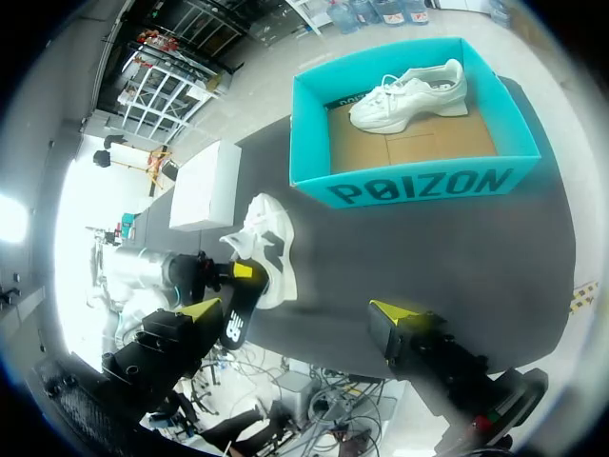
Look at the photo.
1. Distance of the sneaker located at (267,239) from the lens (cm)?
45.6 cm.
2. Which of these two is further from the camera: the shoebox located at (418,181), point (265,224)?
Point (265,224).
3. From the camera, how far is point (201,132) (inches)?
113.9 in.
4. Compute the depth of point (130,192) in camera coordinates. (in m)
3.324 m.
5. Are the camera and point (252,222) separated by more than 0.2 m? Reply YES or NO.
YES.
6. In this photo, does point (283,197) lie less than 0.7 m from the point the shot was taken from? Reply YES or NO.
YES.
